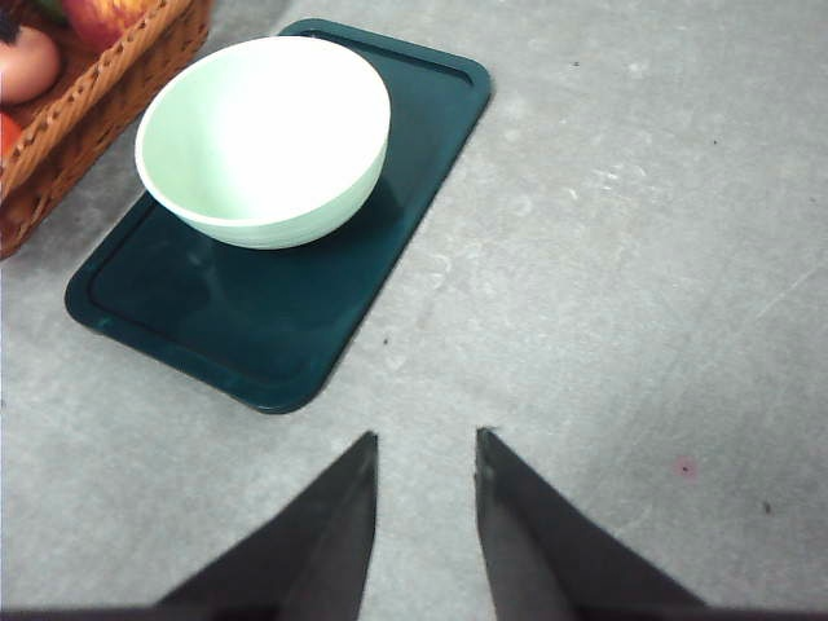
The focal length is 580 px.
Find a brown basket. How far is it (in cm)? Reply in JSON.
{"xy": [101, 91], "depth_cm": 33.6}
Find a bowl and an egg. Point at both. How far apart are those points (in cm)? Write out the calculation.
Bowl: at (263, 141), depth: about 36.0 cm
Egg: at (30, 57), depth: about 37.8 cm
Offset across the image: about 16.7 cm
Depth offset = 37.8 - 36.0 = 1.8 cm
Distance = sqrt(offset across the image^2 + depth offset^2) = sqrt(16.7^2 + 1.8^2) = 16.8 cm
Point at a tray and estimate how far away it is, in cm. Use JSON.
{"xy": [256, 322], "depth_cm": 31.9}
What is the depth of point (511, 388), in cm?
29.8
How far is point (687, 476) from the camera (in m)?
0.273
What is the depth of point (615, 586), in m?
0.070
